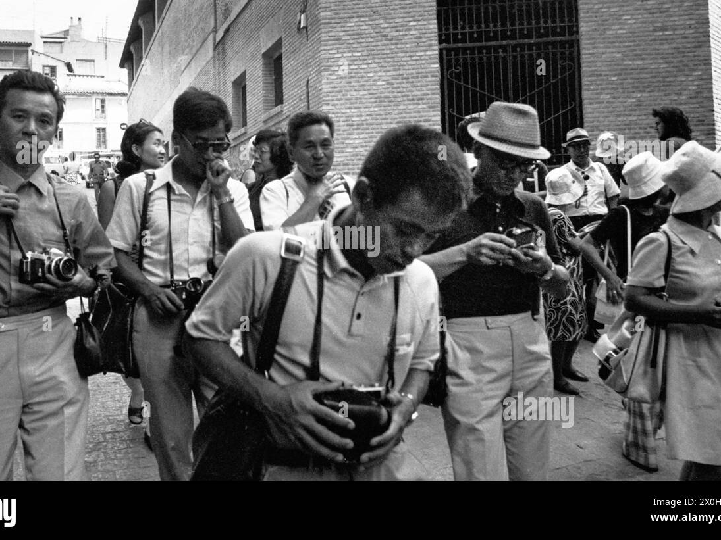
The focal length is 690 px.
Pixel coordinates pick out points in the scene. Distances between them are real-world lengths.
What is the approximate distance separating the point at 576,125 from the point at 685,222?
925 cm

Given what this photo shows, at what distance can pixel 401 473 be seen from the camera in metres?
1.96

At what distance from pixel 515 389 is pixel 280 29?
1320 centimetres

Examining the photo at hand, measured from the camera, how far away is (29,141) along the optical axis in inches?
107

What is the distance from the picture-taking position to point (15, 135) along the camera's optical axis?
8.87 feet

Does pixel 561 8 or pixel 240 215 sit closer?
pixel 240 215

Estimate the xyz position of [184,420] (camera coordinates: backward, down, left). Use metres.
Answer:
(-3.29, 0.73, 0.85)

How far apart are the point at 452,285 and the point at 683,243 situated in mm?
1234

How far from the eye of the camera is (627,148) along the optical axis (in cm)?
1157

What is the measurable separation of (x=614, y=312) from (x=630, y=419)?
1092 millimetres

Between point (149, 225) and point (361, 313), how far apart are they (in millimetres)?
1864

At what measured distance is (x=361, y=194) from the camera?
1.86 metres

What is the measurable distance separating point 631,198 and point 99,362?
3849 mm

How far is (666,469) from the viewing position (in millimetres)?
4576

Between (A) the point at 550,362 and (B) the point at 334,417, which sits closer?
(B) the point at 334,417

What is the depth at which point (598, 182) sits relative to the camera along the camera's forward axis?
7776 millimetres

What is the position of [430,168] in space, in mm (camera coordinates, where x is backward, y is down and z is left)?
(-1807, -268, -185)

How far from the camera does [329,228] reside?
188cm

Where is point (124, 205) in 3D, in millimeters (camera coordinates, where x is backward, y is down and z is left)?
(-3383, -320, 1174)

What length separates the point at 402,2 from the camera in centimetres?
1213
